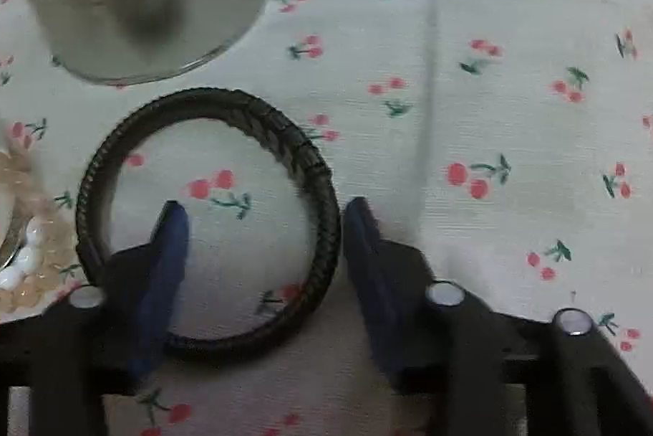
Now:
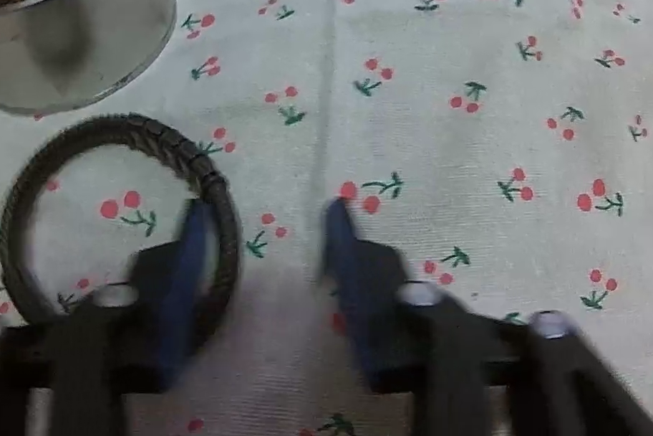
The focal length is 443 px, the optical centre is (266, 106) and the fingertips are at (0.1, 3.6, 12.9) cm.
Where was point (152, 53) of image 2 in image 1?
[245, 25]
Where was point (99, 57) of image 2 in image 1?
[188, 26]
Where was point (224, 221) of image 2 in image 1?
[328, 211]
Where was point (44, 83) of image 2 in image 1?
[127, 52]
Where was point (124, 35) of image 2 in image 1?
[215, 6]
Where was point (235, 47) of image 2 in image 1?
[334, 25]
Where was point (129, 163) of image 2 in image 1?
[223, 141]
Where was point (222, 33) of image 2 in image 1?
[318, 9]
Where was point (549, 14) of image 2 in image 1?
[643, 8]
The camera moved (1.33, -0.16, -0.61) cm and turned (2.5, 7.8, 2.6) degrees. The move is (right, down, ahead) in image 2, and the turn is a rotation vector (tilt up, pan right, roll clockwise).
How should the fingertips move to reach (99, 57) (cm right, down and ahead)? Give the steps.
Match in image 1: (188, 26)
Lens distortion: too large to triangulate
Estimated depth ≈ 14.6 cm
Right of the camera ≈ -5.9 cm
Down from the camera ≈ -1.7 cm
Offset = (right, down, depth) - fingertips = (-5.9, -1.7, 14.6) - (0.1, 3.6, 12.9) = (-6.0, -5.3, 1.7) cm
Is that point where the fingertips would close? no
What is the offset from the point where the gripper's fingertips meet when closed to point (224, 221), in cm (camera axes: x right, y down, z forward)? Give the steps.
Match in image 1: (328, 211)
Lens distortion: small
Without the rotation = (328, 211) rotated by (-2.5, -7.8, -2.6) degrees = (273, 229)
Shift in x = 273 - 224 = 49 px
Pixels from centre = 273 - 266 = 7 px
Depth = (focal length × move right - pixels from centre × move ahead) / shift = (443 × 1.33 - 7 × (-0.61)) / 49 = (589.19 - (-4.27)) / 49 = 593.46 / 49 = 12.1 cm
Right of the camera = (x - centre x) × depth / focal length = (224 - 266) × 12.1 / 443 = -1.1 cm
Down from the camera = (y - centre y) × depth / focal length = (221 - 106) × 12.1 / 443 = 3.1 cm
Offset = (right, down, depth) - fingertips = (-1.1, 3.1, 12.1) - (0.1, 3.6, 12.9) = (-1.2, -0.5, -0.8) cm
Is that point where the fingertips would close? yes
